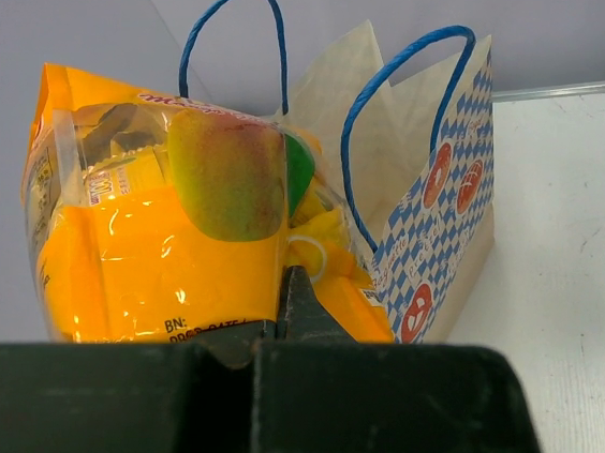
the spot at [511, 56] camera distance: 60 cm
the spot at [8, 122] camera distance: 43 cm
depth diff the spot at [514, 41] - the spot at [274, 240]: 46 cm
the spot at [331, 280] depth: 16 cm
